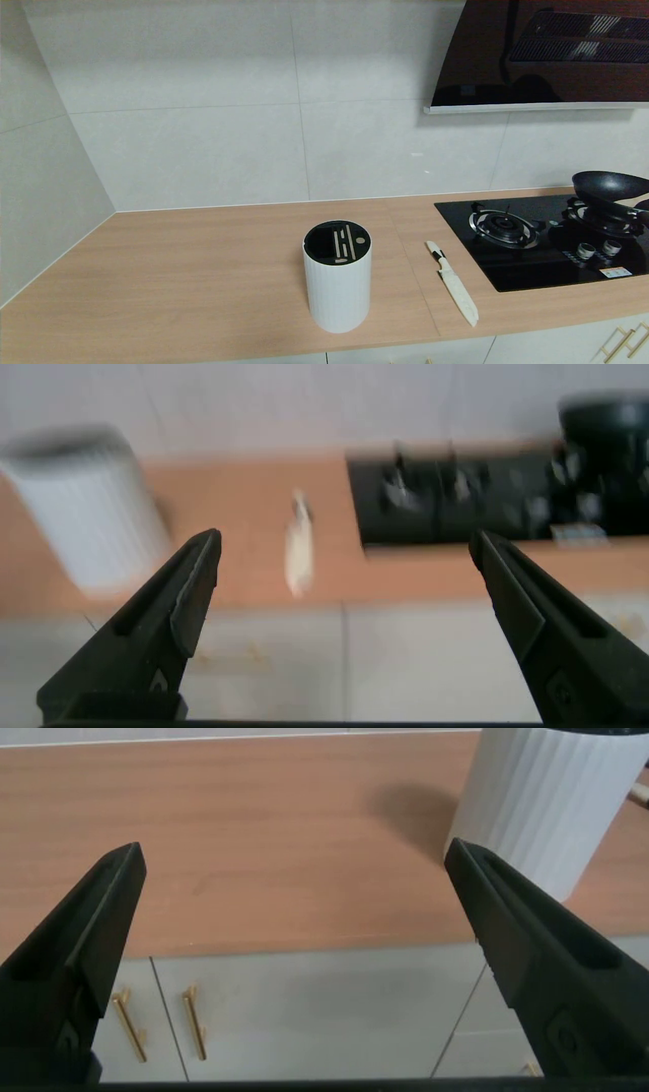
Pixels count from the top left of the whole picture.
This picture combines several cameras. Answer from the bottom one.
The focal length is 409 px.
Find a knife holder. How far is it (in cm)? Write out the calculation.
Pixel: (551, 785)
Endpoints: (480, 737), (616, 812)
Apparent span = sqrt((616 - 480)^2 + (812 - 737)^2) = 155 px
Real span: about 14.6 cm
Distance from the camera = focal length * real span / apparent span = 409 * 14.6 / 155 = 38.5 cm
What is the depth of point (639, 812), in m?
0.63
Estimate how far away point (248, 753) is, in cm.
84.0
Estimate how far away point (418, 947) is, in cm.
44.0
